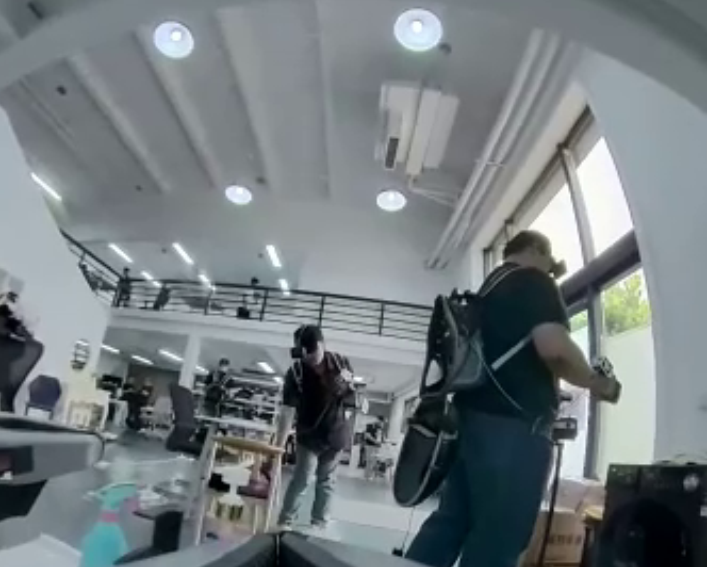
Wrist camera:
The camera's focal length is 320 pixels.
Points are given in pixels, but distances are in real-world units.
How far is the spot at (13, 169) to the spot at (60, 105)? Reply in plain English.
Around 3.25 m, point to point.
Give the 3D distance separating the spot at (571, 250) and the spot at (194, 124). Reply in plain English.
approx 6.29 m
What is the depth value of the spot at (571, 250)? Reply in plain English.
Maybe 3.88 m.
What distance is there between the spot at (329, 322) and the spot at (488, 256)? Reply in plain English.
Looks like 3.44 m.
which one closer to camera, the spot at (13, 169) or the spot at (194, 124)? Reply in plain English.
The spot at (13, 169) sits closer.
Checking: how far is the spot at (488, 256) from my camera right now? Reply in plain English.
It's 6.44 m away.
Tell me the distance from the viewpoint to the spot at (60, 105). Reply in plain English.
Approximately 4.56 m.
